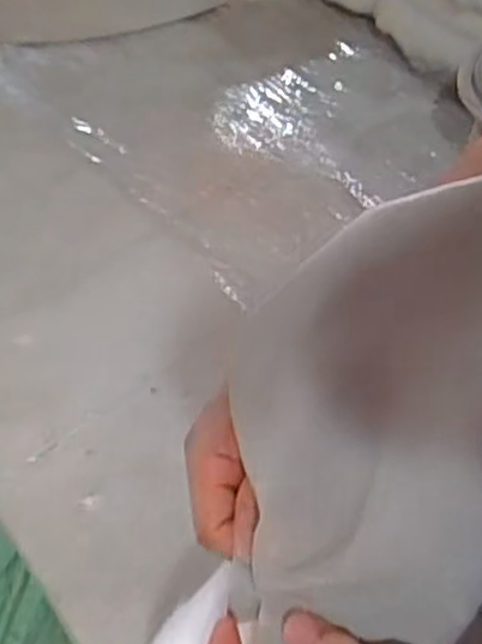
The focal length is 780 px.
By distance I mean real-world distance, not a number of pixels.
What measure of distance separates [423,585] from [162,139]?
0.70 m

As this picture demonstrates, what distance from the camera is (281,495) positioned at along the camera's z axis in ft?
1.21

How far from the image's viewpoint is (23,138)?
0.96 metres

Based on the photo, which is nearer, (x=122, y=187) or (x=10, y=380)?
(x=10, y=380)

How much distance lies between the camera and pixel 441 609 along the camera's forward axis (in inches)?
14.92

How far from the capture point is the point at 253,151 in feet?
3.10

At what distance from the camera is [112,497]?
2.260 ft

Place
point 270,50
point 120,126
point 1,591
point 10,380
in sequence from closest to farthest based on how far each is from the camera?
point 10,380 < point 1,591 < point 120,126 < point 270,50

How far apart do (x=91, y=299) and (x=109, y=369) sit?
0.09m

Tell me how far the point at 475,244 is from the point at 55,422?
47.2 centimetres

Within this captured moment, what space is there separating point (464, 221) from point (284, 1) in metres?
0.89

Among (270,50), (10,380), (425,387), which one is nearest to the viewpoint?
(425,387)

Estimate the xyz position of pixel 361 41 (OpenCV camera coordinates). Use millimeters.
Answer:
(174, -407, 1077)

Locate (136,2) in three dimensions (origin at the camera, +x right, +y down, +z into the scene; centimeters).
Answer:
(-14.6, -44.3, 105.3)

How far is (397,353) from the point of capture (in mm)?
365

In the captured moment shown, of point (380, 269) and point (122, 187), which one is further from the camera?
point (122, 187)

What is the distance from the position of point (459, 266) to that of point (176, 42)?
82.9 centimetres

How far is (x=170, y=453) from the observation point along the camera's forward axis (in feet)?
2.33

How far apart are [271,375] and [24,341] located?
0.45 m

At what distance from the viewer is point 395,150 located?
3.034ft

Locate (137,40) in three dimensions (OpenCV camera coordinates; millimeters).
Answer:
(-148, -403, 1089)

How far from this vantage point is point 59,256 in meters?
0.84

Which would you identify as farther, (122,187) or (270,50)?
(270,50)
